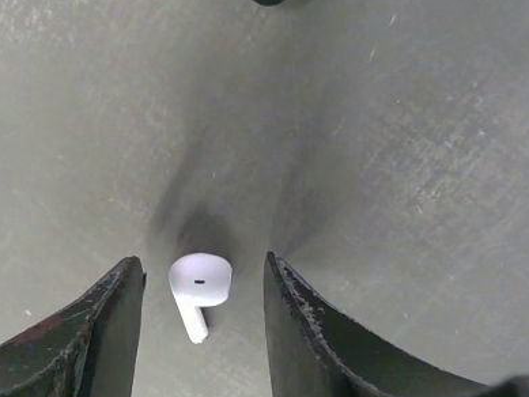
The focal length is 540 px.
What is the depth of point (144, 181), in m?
0.153
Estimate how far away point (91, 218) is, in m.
0.160
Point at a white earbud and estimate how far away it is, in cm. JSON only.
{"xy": [199, 276], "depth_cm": 14.8}
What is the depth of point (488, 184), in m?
0.137
